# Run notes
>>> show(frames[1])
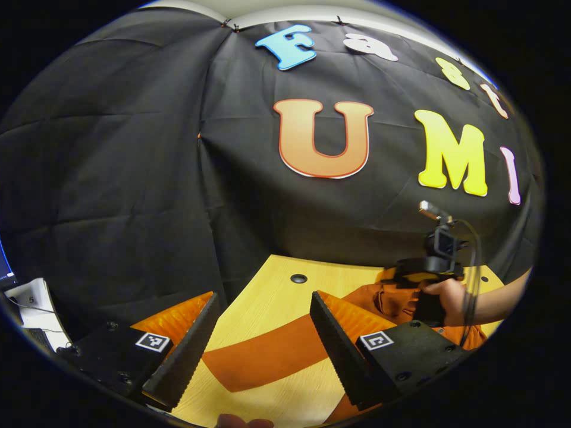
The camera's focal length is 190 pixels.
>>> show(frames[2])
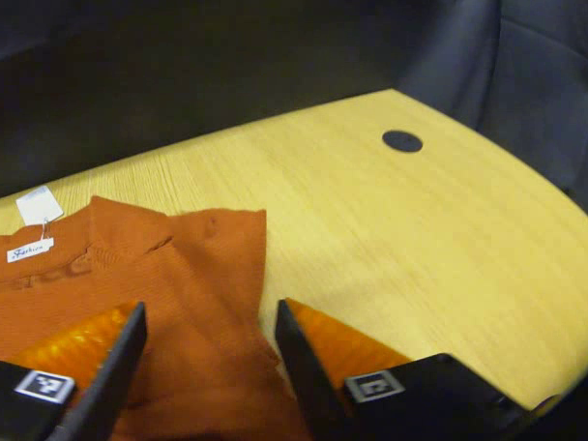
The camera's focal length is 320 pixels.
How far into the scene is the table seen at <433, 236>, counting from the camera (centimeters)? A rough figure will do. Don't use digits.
twenty-seven centimetres
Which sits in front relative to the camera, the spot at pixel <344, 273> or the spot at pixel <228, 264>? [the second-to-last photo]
the spot at pixel <344, 273>
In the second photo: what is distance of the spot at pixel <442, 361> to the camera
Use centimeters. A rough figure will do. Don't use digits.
nine centimetres
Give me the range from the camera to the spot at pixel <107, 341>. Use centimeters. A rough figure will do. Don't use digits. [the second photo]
ten centimetres
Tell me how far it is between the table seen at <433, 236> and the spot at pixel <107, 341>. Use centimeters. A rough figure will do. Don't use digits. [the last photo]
twenty-seven centimetres
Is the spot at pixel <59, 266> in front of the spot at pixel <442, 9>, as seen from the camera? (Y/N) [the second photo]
Y
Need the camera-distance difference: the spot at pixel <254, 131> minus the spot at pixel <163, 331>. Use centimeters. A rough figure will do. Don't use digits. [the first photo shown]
fifty-two centimetres
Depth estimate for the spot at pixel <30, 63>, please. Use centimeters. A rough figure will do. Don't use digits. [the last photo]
seventeen centimetres
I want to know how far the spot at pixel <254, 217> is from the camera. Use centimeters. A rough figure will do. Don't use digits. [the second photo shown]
twenty-seven centimetres
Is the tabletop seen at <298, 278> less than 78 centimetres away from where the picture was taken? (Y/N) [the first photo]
Y
